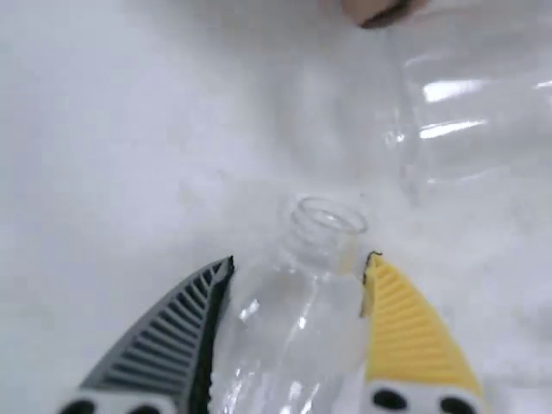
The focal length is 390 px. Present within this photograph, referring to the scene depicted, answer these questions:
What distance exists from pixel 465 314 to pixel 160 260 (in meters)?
0.112

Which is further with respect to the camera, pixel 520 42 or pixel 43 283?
pixel 43 283

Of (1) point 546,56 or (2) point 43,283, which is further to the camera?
(2) point 43,283

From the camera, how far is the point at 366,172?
12.7cm

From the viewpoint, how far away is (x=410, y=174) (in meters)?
0.124

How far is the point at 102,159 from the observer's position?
13.2 centimetres

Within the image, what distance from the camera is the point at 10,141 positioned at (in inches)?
5.15

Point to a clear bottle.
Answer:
[303, 328]

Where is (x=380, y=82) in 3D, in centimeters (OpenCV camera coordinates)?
(3.1, -3.8, 11.7)

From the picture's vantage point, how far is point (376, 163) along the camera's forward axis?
0.410 feet

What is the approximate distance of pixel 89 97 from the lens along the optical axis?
0.412 feet

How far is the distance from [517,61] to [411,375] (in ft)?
0.298

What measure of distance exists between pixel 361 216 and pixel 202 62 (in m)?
0.071

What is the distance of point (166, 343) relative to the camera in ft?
0.299

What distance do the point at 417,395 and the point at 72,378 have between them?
0.152 meters

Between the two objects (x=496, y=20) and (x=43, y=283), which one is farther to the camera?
(x=43, y=283)

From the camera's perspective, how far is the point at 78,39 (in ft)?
0.395

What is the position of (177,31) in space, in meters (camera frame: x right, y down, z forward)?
(-0.030, -0.053, 0.117)
